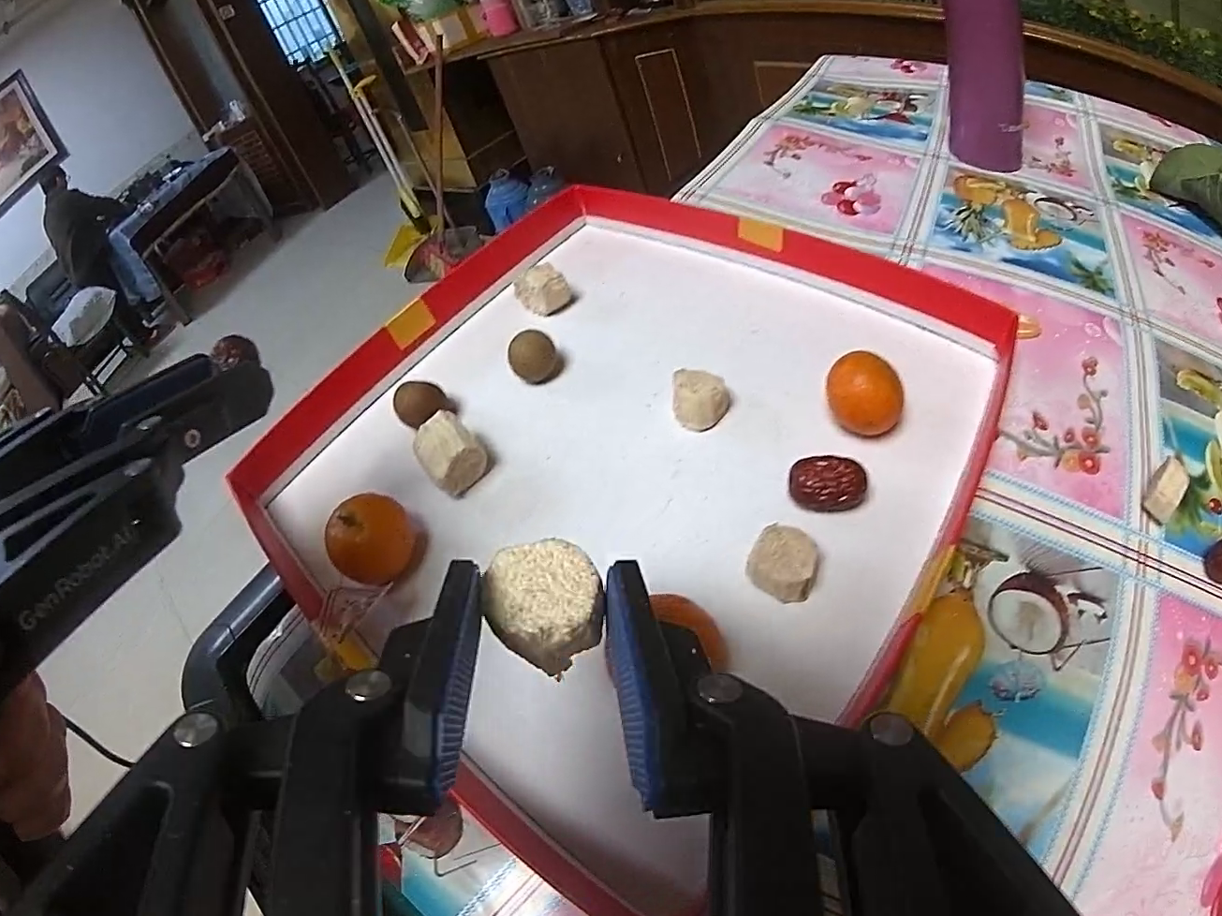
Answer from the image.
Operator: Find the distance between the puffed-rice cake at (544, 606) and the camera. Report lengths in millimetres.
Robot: 115 mm from the camera.
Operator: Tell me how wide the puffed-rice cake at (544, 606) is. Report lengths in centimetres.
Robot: 2.9 cm or so.
